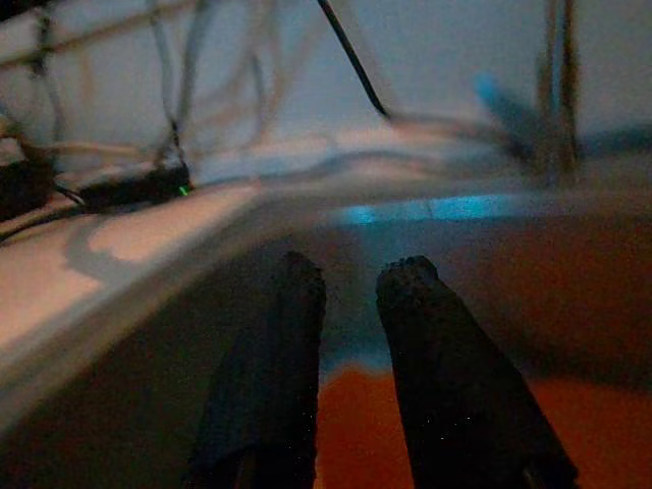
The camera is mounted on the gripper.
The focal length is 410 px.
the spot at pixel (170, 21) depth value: 43.0 centimeters
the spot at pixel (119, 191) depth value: 48.9 centimeters
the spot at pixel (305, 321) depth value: 7.2 centimeters
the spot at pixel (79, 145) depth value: 57.8 centimeters
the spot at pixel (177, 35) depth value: 43.7 centimeters
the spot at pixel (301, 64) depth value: 40.9 centimeters
